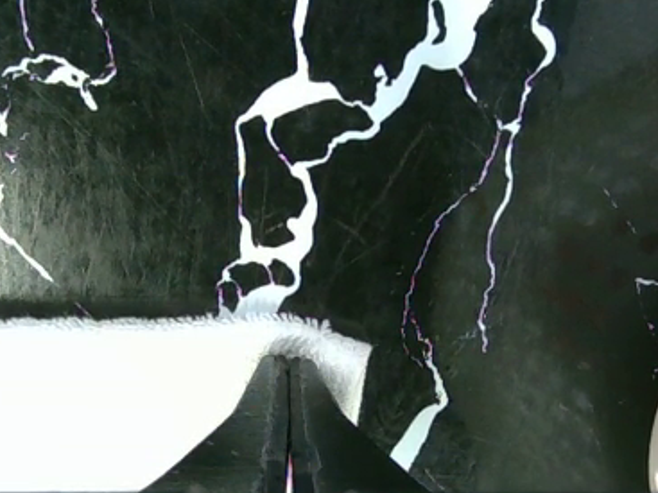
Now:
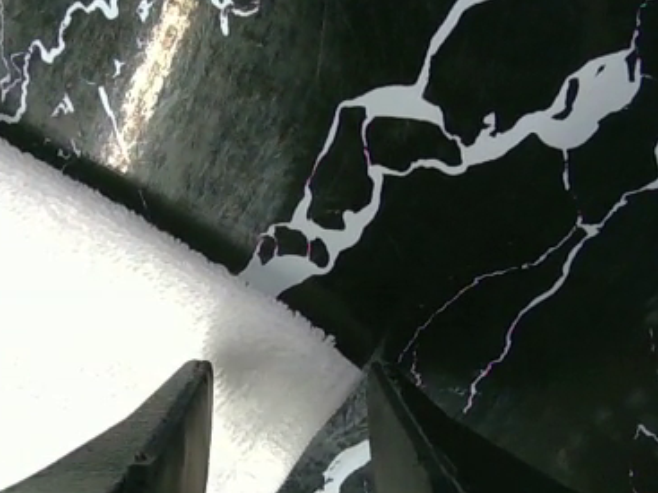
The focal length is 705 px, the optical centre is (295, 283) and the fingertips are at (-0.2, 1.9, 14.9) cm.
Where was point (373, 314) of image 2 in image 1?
[360, 305]
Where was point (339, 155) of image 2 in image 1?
[258, 170]
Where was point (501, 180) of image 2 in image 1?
[414, 121]
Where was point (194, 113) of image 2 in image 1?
[97, 200]
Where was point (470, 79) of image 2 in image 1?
[345, 43]
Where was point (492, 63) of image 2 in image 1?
[357, 20]
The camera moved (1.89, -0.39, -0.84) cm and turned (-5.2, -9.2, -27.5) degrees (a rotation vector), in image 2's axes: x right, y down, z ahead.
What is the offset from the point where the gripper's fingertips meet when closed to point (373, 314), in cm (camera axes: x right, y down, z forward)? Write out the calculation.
Same point in image 1: (360, 305)
Lens distortion: small
Corrected for the turn = (360, 305) rotated by (5.2, 9.2, 27.5) degrees = (470, 298)
Disparity in x = 470 - 373 = 97 px
Pixels from centre = 470 - 295 = 175 px
Depth = (focal length * move right - pixels from centre * move ahead) / disparity = (705 * 1.89 - 175 * (-0.84)) / 97 = (1332.45 - (-147)) / 97 = 1479.45 / 97 = 15.3 cm
Right of the camera = (x - centre x) * depth / focal length = (373 - 295) * 15.3 / 705 = 1.7 cm
Down from the camera = (y - centre y) * depth / focal length = (314 - 283) * 15.3 / 705 = 0.7 cm
Offset = (right, down, depth) - fingertips = (1.7, 0.7, 15.3) - (-0.2, 1.9, 14.9) = (1.9, -1.2, 0.4) cm
Between the fingers? maybe
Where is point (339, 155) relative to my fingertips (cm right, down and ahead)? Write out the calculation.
Same point in image 1: (258, 170)
Lens distortion: small
Corrected for the turn = (258, 170) rotated by (5.2, 9.2, 27.5) degrees = (441, 127)
Disparity in x = 441 - 339 = 102 px
Pixels from centre = 441 - 295 = 146 px
Depth = (focal length * move right - pixels from centre * move ahead) / disparity = (705 * 1.89 - 146 * (-0.84)) / 102 = (1332.45 - (-122.64)) / 102 = 1455.09 / 102 = 14.3 cm
Right of the camera = (x - centre x) * depth / focal length = (339 - 295) * 14.3 / 705 = 0.9 cm
Down from the camera = (y - centre y) * depth / focal length = (155 - 283) * 14.3 / 705 = -2.6 cm
Offset = (right, down, depth) - fingertips = (0.9, -2.6, 14.3) - (-0.2, 1.9, 14.9) = (1.1, -4.5, -0.6) cm
Between the fingers? no
